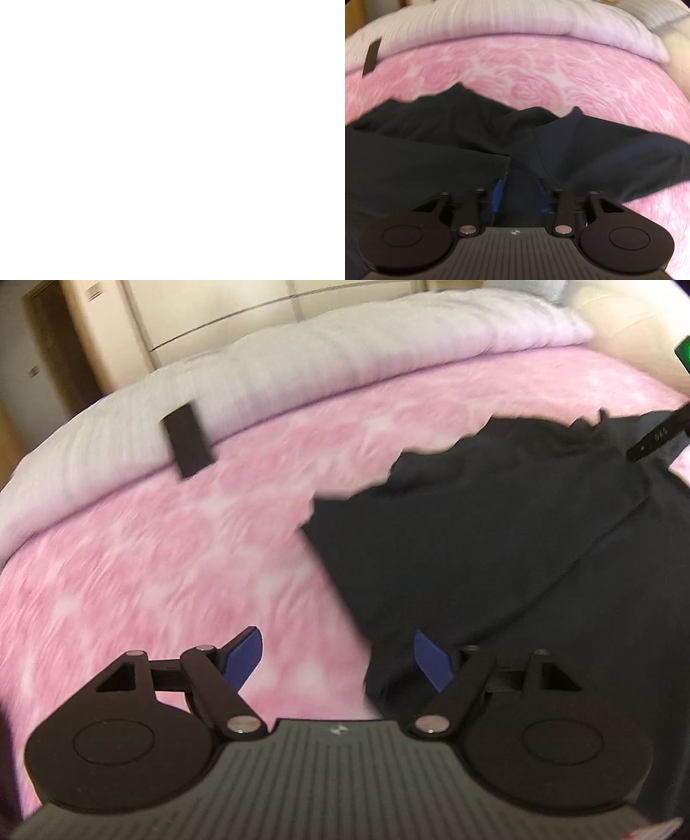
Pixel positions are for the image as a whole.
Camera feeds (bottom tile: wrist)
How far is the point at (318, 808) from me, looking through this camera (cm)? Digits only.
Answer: 3.8
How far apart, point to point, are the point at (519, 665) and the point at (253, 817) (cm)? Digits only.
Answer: 8.2
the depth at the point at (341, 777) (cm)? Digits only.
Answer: 4.4
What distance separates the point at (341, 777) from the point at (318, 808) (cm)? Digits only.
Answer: 0.8
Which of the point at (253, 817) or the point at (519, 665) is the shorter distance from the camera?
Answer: point at (253, 817)
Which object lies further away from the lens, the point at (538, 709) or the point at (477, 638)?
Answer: point at (477, 638)
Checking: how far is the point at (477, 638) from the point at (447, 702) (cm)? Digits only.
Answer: 14.1
